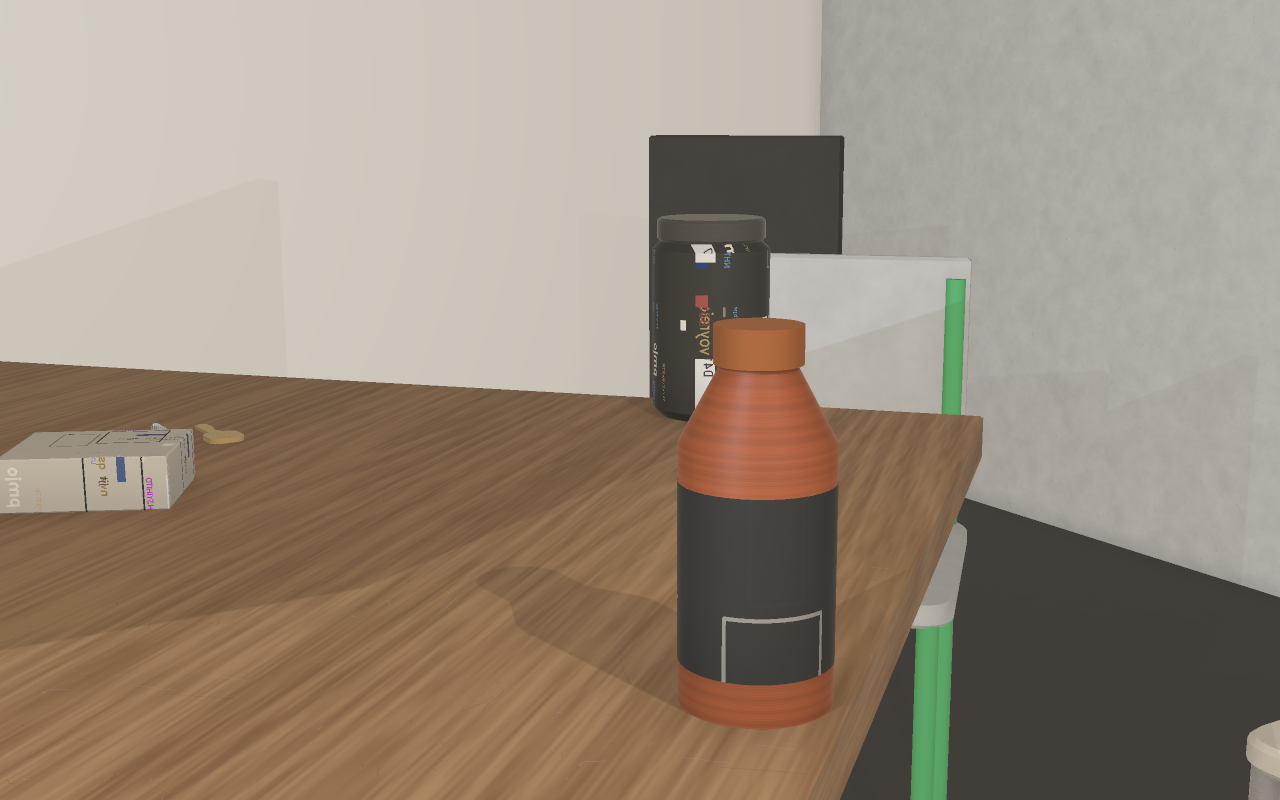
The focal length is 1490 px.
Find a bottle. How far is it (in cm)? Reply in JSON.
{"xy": [757, 536], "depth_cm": 47.1}
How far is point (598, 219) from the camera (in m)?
4.220
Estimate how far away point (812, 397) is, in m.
0.484
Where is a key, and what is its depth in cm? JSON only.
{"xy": [218, 435], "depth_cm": 91.4}
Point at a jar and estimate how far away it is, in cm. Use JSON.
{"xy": [699, 294], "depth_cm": 94.1}
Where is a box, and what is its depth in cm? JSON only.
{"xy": [97, 471], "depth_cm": 74.7}
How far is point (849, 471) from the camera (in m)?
0.830
